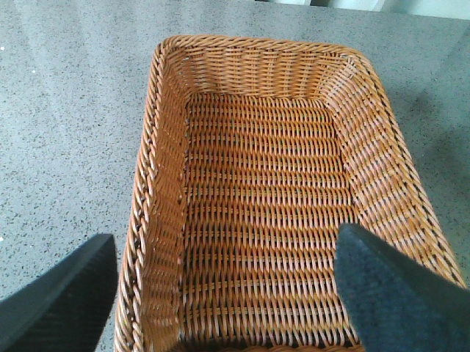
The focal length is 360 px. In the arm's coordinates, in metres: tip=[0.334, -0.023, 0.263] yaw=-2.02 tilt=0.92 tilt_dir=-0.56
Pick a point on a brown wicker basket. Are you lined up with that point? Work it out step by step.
Brown wicker basket: pixel (273, 146)
Spot straight below the gripper: (189, 335)
Offset right in the picture ≈ 0.076 m
Offset up in the picture ≈ 0.187 m
Picture right, in the arm's axes = (cos(yaw), sin(yaw)) = (cos(-2.02), sin(-2.02)) = (-0.434, -0.901)
Picture up, in the arm's axes = (-sin(yaw), cos(yaw)) = (0.901, -0.434)
Move = offset right × picture right + offset up × picture up = 0.076 × (-0.434, -0.901) + 0.187 × (0.901, -0.434) = (0.136, -0.150) m
New position = tip + move = (0.334, -0.023) + (0.136, -0.150) = (0.470, -0.173) m
Distance to move = √(0.136² + (-0.150)²) = 0.202 m
Lined up (within 0.02 m)? 0.202 ≥ 0.02, so no
